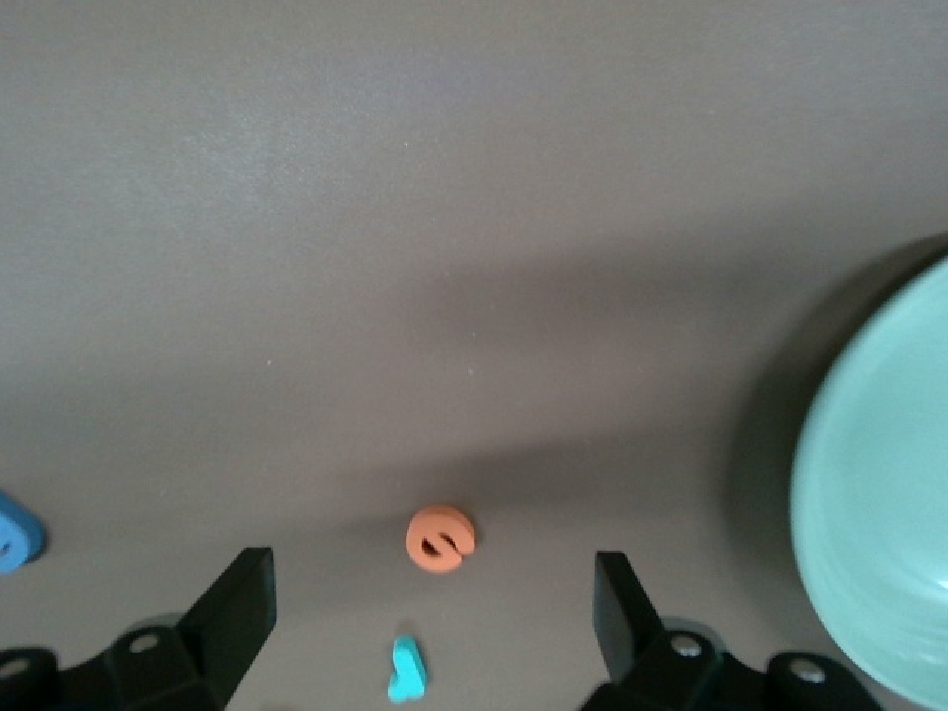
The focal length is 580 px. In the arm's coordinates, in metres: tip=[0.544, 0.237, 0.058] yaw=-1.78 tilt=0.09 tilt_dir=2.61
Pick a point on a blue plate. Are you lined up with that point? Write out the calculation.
Blue plate: pixel (870, 465)
Spot straight below the gripper: (453, 475)
Gap right in the picture ≈ 0.161 m
Gap up in the picture ≈ 0.004 m
Picture right, in the arm's axes = (cos(yaw), sin(yaw)) = (cos(-1.78), sin(-1.78)) = (-0.208, -0.978)
Picture up, in the arm's axes = (-sin(yaw), cos(yaw)) = (0.978, -0.208)
Move = gap right × picture right + gap up × picture up = 0.161 × (-0.208, -0.978) + 0.004 × (0.978, -0.208) = (-0.030, -0.158) m
New position = tip + move = (0.544, 0.237) + (-0.030, -0.158) = (0.514, 0.079) m
Distance to move = √((-0.030)² + (-0.158)²) = 0.161 m
Lined up (within 0.02 m)? 0.161 ≥ 0.02, so no
